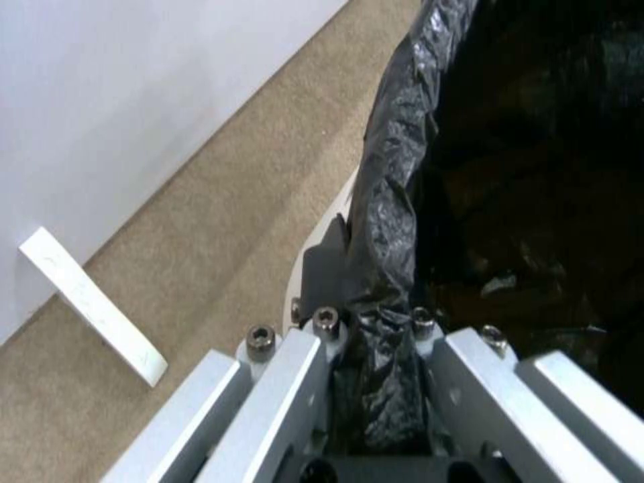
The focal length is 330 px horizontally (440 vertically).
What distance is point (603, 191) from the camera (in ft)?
0.643

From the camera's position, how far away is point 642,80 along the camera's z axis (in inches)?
6.61

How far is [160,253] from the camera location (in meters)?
0.421

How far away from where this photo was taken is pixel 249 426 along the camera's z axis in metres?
0.061

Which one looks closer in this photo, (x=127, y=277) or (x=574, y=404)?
(x=574, y=404)

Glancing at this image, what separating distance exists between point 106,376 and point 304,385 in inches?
14.99

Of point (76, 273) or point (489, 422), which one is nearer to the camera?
point (489, 422)

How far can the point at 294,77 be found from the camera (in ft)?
1.939

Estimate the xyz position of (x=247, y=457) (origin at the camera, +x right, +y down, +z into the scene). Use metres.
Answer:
(-0.013, 0.028, 0.056)

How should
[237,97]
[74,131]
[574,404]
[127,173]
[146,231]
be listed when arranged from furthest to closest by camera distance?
[237,97], [146,231], [127,173], [74,131], [574,404]

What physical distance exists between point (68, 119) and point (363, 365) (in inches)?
12.18

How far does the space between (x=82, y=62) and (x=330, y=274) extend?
0.274 metres

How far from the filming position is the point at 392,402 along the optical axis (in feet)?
0.255

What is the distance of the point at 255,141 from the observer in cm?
52.0

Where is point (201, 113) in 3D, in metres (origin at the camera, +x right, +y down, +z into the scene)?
(-0.157, -0.126, 0.431)

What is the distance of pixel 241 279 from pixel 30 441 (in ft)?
0.796

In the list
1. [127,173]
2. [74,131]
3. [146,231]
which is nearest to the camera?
[74,131]

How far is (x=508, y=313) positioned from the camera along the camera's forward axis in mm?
215

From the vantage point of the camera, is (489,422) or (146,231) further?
(146,231)

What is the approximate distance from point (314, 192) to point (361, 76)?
9.64 inches

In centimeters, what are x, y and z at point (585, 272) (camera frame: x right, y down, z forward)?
(16.8, 1.5, 20.5)

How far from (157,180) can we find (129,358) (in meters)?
0.171

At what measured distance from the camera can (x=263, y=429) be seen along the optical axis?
0.198 ft
